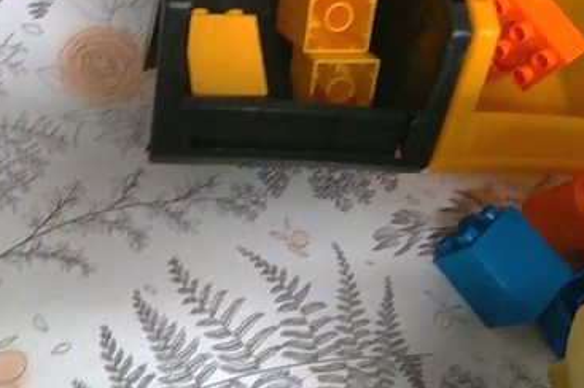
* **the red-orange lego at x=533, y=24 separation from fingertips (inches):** 9.3
